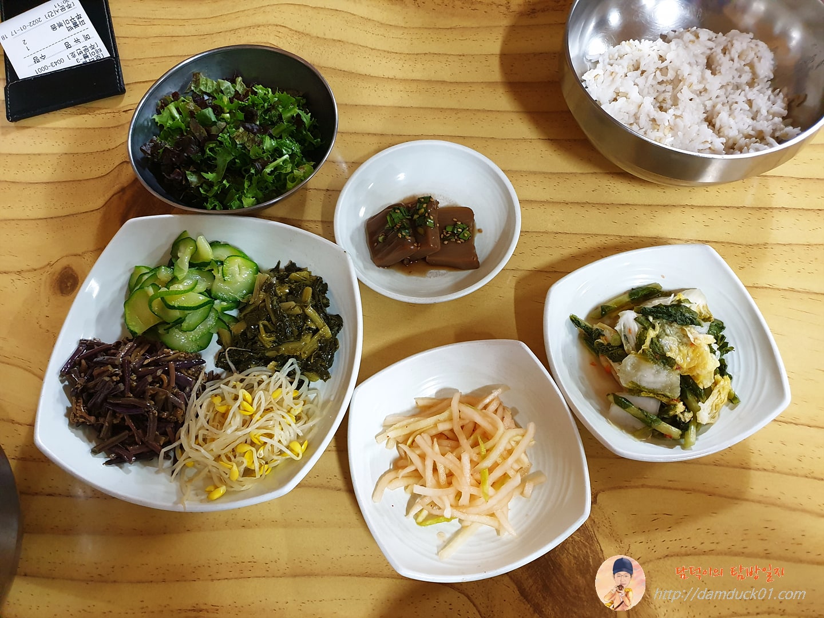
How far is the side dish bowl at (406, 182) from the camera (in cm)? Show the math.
Edge pixels: (333, 221), (521, 221)
Real size ~ 14.3 cm
Apparent size = 521 - 333 = 188 px
Focal length ~ 620 px
Distance from the camera = focal length * real size / apparent size = 620 * 14.3 / 188 = 47.2 cm
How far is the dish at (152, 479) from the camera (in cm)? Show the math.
Edge pixels: (47, 366), (360, 366)
Real size ~ 21.7 cm
Apparent size = 360 - 47 = 313 px
Distance from the camera = focal length * real size / apparent size = 620 * 21.7 / 313 = 43.0 cm
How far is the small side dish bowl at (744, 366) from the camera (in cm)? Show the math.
Edge pixels: (619, 253), (704, 454)
Real size ~ 14.9 cm
Apparent size = sqrt((704 - 619)**2 + (454 - 253)**2) = 218 px
Distance from the camera = focal length * real size / apparent size = 620 * 14.9 / 218 = 42.4 cm
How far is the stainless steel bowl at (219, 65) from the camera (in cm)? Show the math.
Edge pixels: (128, 133), (337, 133)
Real size ~ 16.6 cm
Apparent size = 337 - 128 = 209 px
Distance from the camera = focal length * real size / apparent size = 620 * 16.6 / 209 = 49.2 cm
